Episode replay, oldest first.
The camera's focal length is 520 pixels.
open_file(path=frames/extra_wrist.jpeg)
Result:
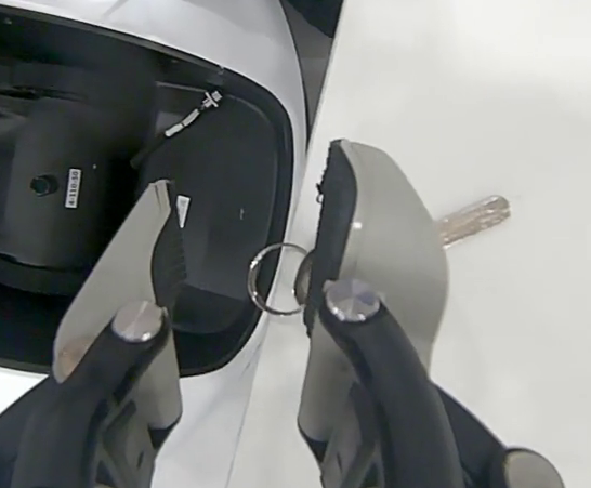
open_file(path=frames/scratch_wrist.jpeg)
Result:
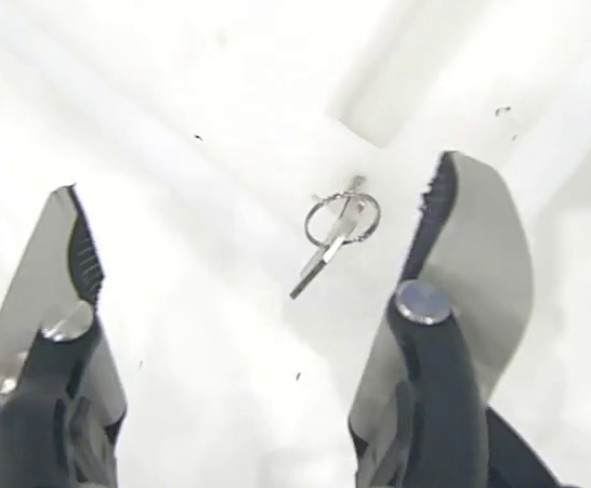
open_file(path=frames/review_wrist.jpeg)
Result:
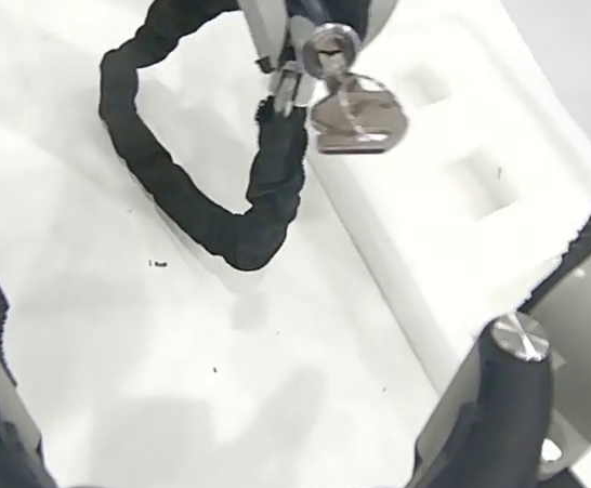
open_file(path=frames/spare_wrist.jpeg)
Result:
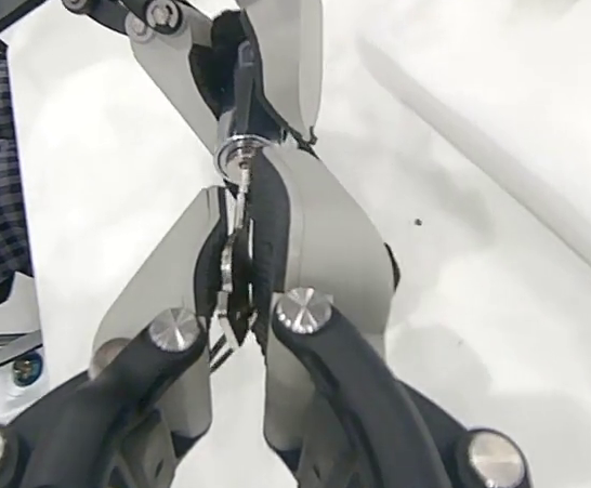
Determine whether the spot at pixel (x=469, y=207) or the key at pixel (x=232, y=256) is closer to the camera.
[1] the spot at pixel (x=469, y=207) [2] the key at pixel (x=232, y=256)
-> [2]
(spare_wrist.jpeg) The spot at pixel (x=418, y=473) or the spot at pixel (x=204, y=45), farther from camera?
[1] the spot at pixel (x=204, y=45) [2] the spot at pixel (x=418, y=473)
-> [1]
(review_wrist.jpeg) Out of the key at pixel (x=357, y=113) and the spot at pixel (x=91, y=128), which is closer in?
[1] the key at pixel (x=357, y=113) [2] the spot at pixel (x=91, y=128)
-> [1]
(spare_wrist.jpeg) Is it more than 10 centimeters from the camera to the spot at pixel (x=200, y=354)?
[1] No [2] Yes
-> [1]
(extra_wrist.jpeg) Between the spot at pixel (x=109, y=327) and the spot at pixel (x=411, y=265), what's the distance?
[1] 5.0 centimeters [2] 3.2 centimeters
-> [1]
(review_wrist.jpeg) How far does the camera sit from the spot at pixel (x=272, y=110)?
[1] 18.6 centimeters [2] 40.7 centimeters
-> [1]
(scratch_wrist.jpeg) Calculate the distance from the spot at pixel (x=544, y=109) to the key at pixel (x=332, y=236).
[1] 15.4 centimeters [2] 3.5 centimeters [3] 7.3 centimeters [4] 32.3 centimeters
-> [3]
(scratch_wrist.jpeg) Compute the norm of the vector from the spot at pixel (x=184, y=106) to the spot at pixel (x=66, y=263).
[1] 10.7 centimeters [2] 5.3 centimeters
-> [1]
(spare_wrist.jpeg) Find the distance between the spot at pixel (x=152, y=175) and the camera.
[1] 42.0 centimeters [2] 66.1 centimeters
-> [1]
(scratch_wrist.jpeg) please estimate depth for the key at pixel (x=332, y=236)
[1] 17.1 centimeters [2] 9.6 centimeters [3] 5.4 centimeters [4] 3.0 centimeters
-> [1]
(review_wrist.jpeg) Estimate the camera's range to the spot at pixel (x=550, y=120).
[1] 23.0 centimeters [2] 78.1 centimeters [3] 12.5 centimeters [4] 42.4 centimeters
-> [4]
